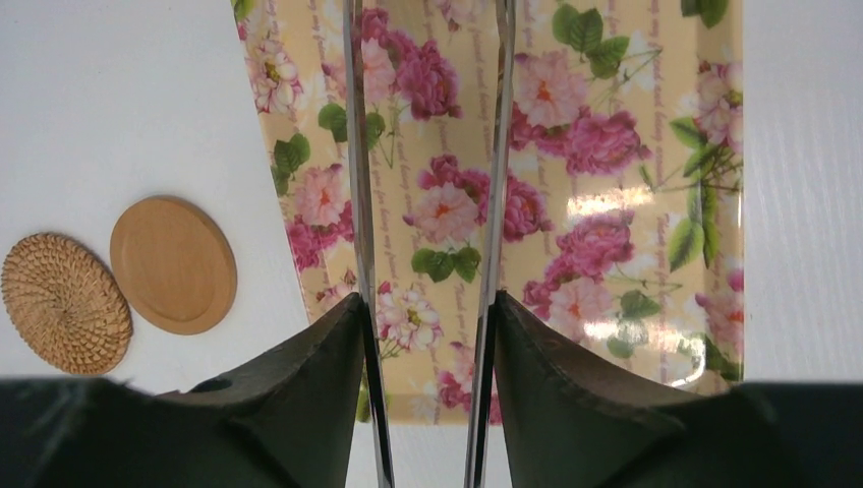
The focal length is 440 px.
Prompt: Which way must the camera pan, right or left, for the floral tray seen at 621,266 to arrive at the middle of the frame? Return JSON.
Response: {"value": "right"}

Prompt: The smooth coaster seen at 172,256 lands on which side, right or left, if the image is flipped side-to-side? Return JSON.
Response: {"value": "right"}

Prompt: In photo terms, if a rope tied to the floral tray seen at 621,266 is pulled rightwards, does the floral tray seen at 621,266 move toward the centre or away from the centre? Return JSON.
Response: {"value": "away from the centre"}

